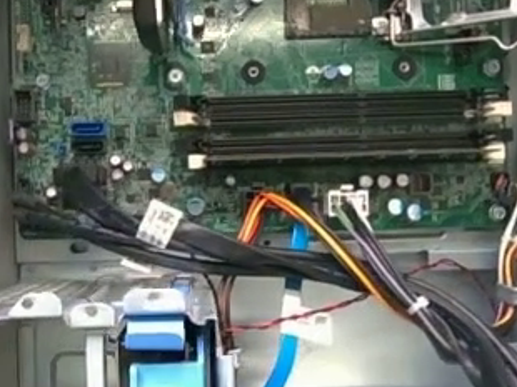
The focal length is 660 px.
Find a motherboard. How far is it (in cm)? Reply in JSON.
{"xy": [237, 20], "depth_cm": 33.3}
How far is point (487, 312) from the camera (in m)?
0.333
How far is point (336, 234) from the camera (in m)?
0.297
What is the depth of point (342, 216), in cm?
29.8
